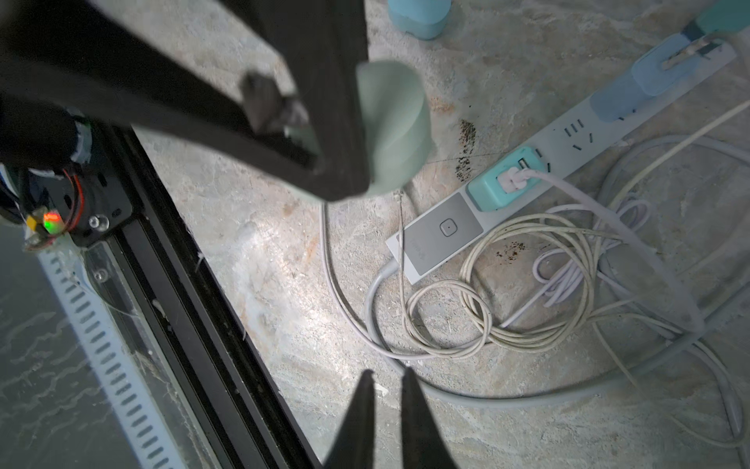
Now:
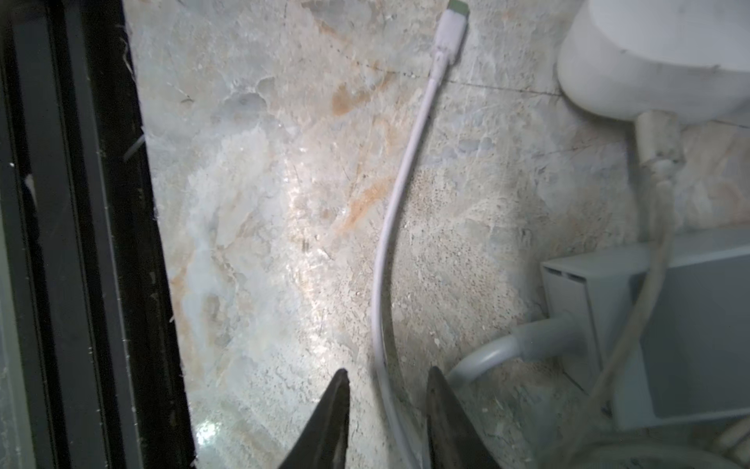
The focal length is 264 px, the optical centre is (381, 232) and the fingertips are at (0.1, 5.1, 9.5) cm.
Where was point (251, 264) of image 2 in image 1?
[273, 293]
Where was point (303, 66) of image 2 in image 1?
[266, 202]
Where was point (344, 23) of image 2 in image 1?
[277, 179]
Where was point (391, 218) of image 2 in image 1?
[324, 248]
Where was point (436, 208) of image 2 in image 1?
[341, 236]
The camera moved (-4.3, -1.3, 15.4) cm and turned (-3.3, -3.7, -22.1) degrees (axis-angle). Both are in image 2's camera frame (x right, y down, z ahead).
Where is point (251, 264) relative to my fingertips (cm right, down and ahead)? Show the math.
In image 1: (273, 293)
Lens distortion: small, but non-square pixels can throw off triangulation
Estimated depth ≈ 12.2 cm
Right of the camera = (x - centre x) * depth / focal length = (251 - 381) * 12.2 / 264 = -6.0 cm
Down from the camera = (y - centre y) * depth / focal length = (264 - 232) * 12.2 / 264 = 1.5 cm
Offset = (right, down, depth) - fingertips = (-6.0, 1.5, 12.2) - (0.1, 5.1, 9.5) = (-6.1, -3.6, 2.7) cm
Between the fingers? no
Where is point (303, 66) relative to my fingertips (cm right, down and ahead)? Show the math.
In image 1: (266, 202)
Lens distortion: small
Without the rotation = (266, 202) rotated by (3.3, 3.7, 22.1) degrees = (306, 150)
Parallax in y = 150 - 66 = 84 px
Pixels from centre = 150 - 232 = -82 px
Depth = (focal length * move down - pixels from centre * move ahead) / parallax = (264 * (-1.3) - (-82) * 15.4) / 84 = (-343.2 - (-1262.8)) / 84 = 919.6 / 84 = 10.9 cm
Right of the camera ≈ -3.2 cm
Down from the camera ≈ -6.4 cm
Offset = (right, down, depth) - fingertips = (-3.2, -6.4, 10.9) - (0.1, 5.1, 9.5) = (-3.3, -11.5, 1.4) cm
Between the fingers? no
